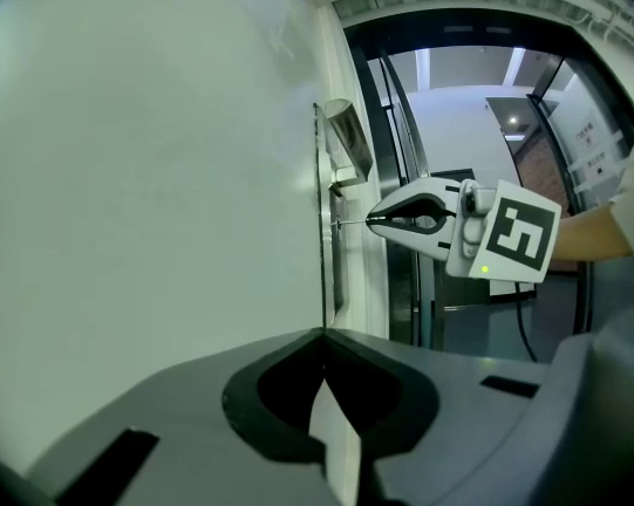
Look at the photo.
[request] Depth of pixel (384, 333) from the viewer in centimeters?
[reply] 34.1
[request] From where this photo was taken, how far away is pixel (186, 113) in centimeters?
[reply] 7.1
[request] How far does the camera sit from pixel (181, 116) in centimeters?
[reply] 6.9
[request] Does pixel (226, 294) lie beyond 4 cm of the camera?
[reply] yep
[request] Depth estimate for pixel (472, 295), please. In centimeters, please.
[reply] 238.4
